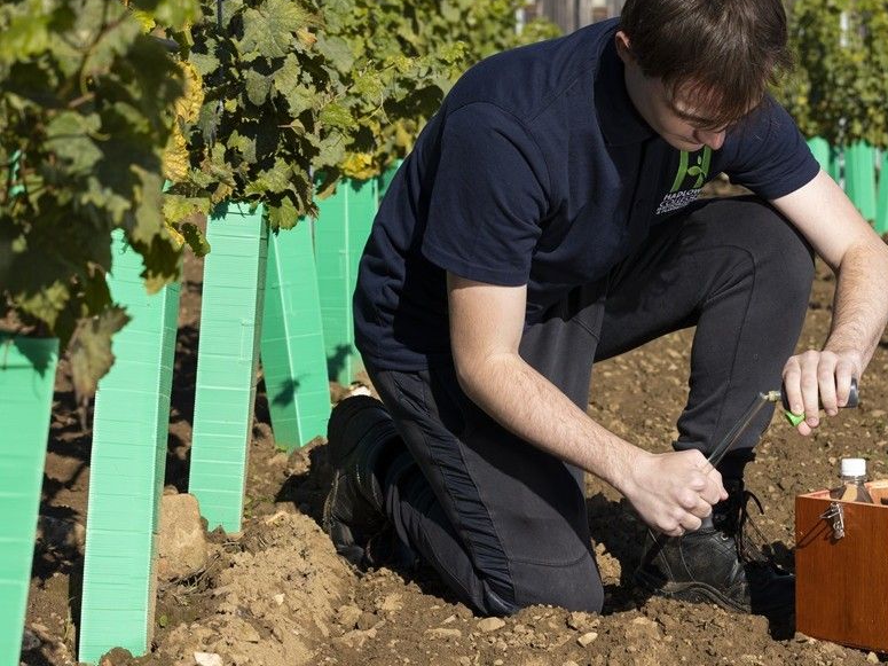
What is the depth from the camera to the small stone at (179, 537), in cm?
322.5
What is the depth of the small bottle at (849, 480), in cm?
294.5
